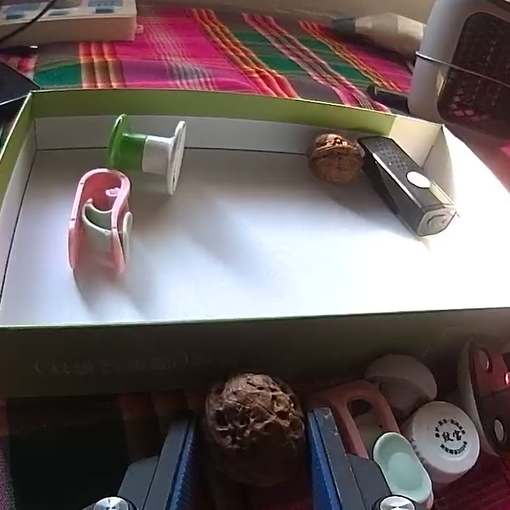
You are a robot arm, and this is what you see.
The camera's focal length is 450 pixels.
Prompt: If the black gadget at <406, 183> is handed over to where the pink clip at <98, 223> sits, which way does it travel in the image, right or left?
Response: left

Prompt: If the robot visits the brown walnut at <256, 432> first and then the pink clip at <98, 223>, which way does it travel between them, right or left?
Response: left

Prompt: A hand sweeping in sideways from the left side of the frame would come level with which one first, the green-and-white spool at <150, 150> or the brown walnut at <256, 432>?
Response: the green-and-white spool

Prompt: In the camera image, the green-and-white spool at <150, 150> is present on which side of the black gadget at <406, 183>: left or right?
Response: left

